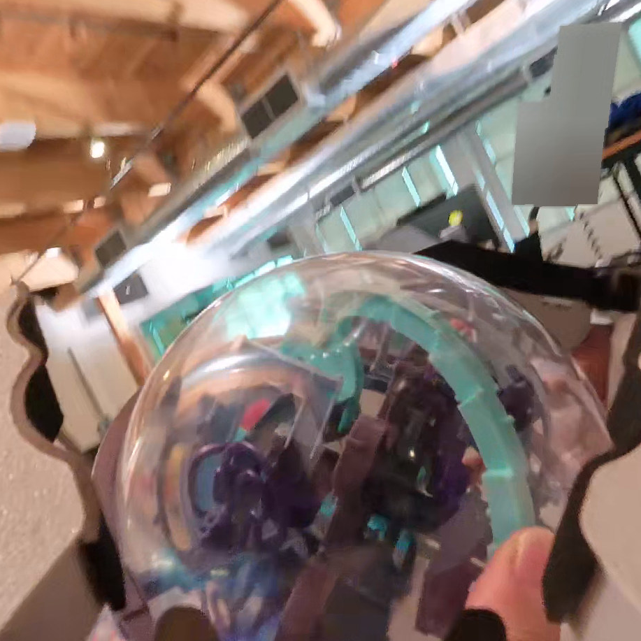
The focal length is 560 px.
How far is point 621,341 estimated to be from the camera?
241mm

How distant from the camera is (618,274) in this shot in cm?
25.2

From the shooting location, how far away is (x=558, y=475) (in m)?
0.137

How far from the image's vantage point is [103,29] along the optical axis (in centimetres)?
376.8

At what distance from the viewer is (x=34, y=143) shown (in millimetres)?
4751

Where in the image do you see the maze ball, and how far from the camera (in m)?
(352, 435), 0.152 m

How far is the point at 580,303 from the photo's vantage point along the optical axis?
250mm

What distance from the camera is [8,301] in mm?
116

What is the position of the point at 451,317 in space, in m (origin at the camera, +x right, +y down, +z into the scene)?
(0.036, -0.001, 0.153)

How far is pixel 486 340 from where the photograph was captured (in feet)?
0.494
